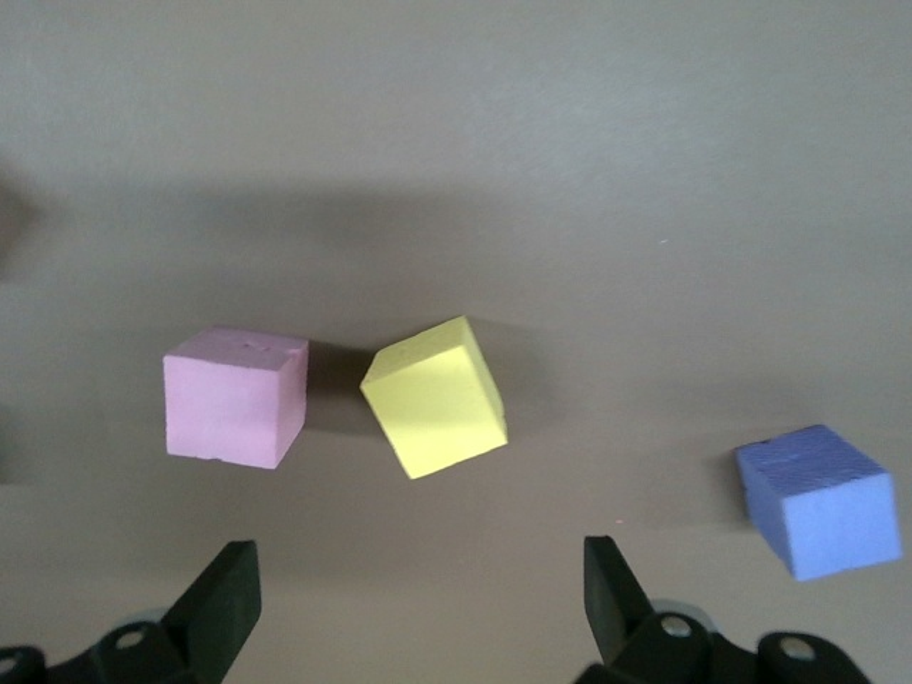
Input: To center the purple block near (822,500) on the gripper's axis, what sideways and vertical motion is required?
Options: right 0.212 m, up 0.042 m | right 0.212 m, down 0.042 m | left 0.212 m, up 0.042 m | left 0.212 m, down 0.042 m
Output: right 0.212 m, down 0.042 m
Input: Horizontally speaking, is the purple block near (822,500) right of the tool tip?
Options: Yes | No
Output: Yes
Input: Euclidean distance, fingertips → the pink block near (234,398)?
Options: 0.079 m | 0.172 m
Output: 0.172 m
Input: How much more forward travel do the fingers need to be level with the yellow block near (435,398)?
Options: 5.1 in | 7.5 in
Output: 5.1 in
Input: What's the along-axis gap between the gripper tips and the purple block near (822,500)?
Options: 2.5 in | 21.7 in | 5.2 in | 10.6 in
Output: 5.2 in
